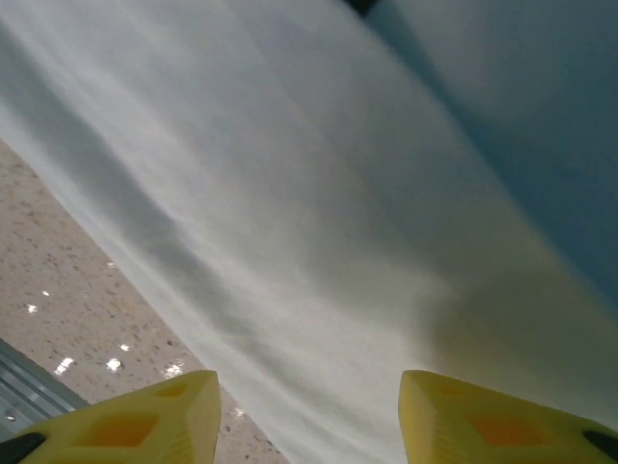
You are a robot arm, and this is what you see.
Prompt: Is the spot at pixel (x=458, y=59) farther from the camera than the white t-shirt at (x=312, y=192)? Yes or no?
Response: no

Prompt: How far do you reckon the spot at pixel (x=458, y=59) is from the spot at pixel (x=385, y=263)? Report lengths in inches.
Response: The distance is about 2 in.

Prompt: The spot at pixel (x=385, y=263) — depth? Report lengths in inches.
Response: Roughly 4 in from the viewpoint.

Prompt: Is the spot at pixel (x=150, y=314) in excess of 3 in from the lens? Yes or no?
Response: yes

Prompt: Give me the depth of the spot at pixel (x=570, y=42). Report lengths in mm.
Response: The depth is 63 mm.

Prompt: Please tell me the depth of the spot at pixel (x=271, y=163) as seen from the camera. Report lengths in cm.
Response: Around 10 cm.

